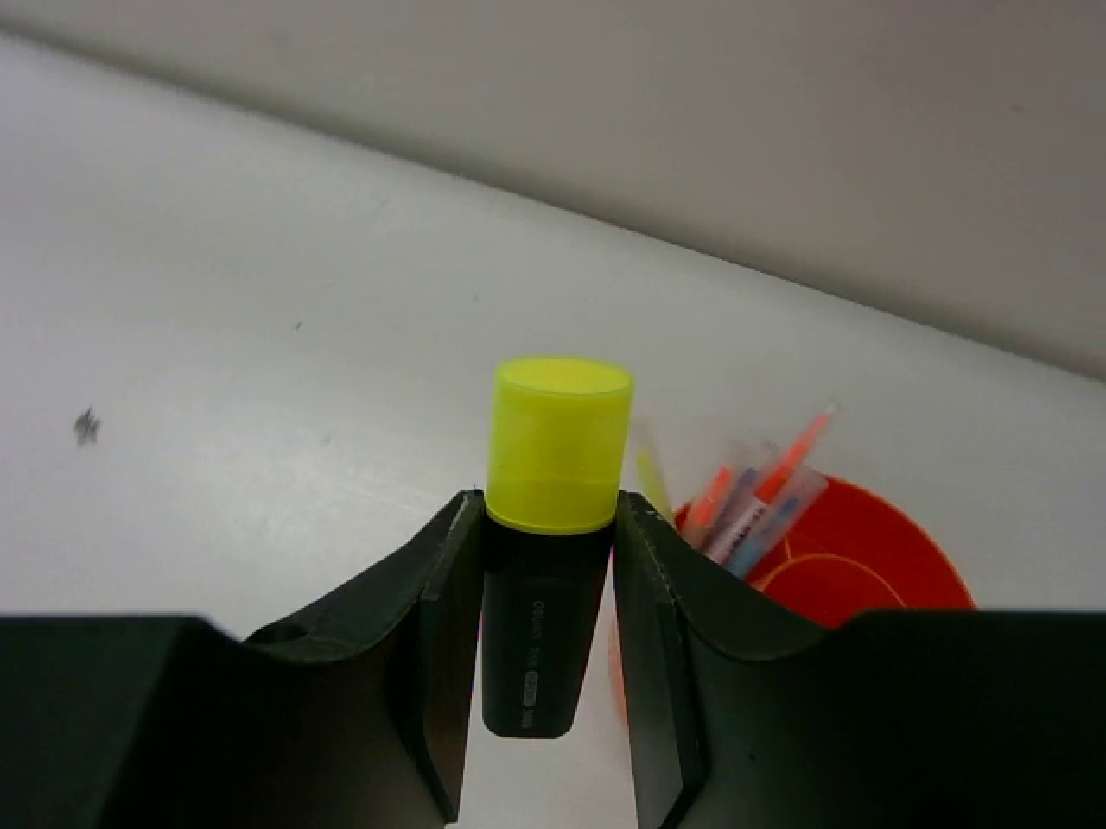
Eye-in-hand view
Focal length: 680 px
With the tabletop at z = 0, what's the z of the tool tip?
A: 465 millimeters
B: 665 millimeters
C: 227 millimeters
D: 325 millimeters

C

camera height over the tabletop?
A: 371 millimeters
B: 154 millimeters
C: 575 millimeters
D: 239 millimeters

A

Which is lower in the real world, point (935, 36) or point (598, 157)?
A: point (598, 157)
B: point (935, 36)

A

